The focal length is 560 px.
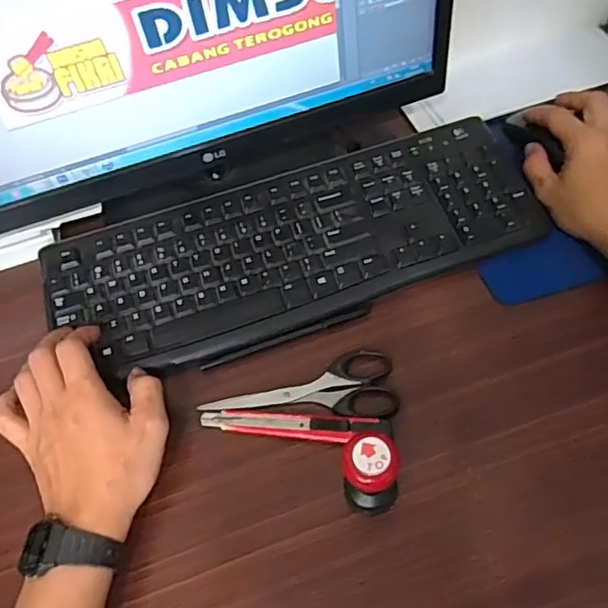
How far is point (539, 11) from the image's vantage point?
593 mm

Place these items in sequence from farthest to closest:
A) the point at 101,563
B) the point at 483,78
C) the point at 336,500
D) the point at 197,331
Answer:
the point at 483,78 > the point at 197,331 > the point at 336,500 > the point at 101,563

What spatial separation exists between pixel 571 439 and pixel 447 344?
4.52 inches

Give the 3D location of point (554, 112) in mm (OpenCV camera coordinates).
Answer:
(225, -172, 506)

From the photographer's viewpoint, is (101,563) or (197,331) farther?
(197,331)

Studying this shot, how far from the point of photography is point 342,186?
1.731 feet

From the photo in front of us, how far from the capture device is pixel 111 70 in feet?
1.321

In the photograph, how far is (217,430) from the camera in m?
0.434

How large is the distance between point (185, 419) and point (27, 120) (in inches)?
9.96

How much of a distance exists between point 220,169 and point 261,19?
0.601 feet

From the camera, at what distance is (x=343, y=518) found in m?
0.392

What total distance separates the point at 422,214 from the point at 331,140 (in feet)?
0.442

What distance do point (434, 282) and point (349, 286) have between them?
0.073 m

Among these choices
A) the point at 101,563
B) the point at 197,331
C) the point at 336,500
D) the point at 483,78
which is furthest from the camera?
the point at 483,78

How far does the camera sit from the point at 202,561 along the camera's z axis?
15.30 inches

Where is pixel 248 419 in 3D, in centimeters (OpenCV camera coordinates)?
(-4.3, 8.9, 43.6)

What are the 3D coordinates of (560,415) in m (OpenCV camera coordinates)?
(0.197, 0.085, 0.433)

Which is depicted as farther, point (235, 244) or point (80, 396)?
point (235, 244)

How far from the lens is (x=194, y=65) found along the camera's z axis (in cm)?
42.4

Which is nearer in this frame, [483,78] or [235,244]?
[235,244]

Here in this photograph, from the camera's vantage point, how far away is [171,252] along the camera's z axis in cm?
50.3

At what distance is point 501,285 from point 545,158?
134 millimetres

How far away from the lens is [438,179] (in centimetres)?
52.2
